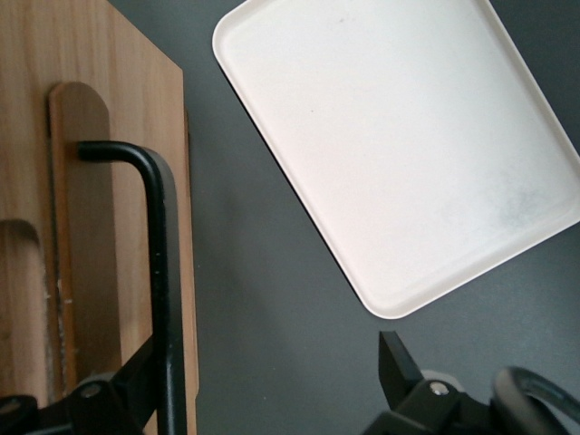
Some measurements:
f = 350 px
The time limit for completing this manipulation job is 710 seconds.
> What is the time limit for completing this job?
The time limit for completing this job is 710 seconds.
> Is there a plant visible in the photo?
No, there is no plant visible in the photo.
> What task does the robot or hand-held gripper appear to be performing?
Possibly reaching for or manipulating a black handle.
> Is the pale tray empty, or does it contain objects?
The pale tray is empty.
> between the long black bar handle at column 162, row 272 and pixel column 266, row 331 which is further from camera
Pixel column 266, row 331, it's more distant.
